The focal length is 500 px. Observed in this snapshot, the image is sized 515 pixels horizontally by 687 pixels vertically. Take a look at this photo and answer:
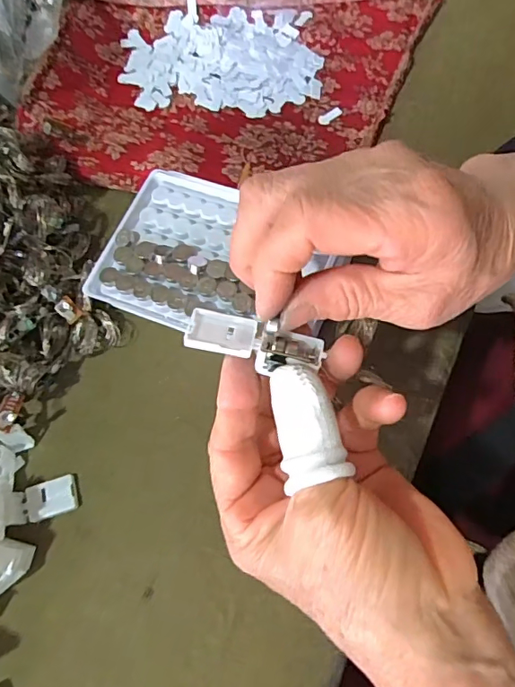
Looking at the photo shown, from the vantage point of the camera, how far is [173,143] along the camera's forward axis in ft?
1.16

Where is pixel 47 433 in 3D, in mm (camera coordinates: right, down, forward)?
(-124, 53, 295)

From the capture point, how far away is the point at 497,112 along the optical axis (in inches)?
14.12

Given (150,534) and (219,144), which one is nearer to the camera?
(150,534)

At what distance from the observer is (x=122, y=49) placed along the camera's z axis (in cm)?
40.3

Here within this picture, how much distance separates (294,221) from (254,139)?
216mm

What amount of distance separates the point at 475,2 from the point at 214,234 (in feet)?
0.99

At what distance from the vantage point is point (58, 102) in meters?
0.38

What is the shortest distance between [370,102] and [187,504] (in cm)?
29.6

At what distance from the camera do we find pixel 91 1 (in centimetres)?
39.6

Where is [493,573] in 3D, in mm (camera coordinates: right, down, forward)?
(127, 124, 269)

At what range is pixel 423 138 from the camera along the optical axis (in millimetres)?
362

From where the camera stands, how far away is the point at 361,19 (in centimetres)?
38.3

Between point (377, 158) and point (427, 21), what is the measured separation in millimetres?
293

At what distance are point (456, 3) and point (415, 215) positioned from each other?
34.4 cm

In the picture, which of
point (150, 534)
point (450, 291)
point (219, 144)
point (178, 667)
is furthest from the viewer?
point (219, 144)

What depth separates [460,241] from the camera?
0.553 ft

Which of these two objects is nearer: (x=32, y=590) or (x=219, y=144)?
(x=32, y=590)

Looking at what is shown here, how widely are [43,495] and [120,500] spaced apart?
0.04 meters

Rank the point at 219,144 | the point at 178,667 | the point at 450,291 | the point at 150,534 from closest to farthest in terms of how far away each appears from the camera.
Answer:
the point at 450,291
the point at 178,667
the point at 150,534
the point at 219,144

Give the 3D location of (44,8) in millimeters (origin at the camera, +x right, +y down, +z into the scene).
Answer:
(-158, -249, 371)

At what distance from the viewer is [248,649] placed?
24.3 centimetres
